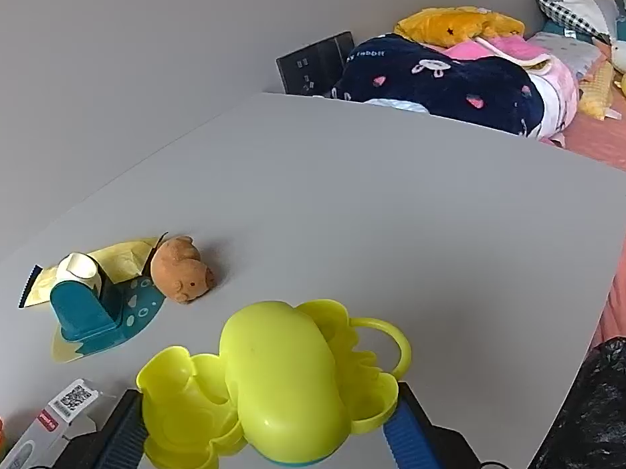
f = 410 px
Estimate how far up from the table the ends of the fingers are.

The drop is 6.1 centimeters.

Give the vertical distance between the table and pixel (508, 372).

It's 0.0 centimeters up.

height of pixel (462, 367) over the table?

It's 0.0 centimeters up.

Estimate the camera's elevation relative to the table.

It's 17.3 centimeters up.

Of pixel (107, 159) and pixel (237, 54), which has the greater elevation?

It's pixel (237, 54).

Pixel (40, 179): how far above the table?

It's 5.3 centimeters up.

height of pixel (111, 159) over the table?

It's 2.4 centimeters up.

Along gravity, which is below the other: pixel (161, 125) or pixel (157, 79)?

It's pixel (161, 125).

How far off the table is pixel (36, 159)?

Its height is 7.8 centimeters.

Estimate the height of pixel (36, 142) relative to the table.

It's 9.5 centimeters up.

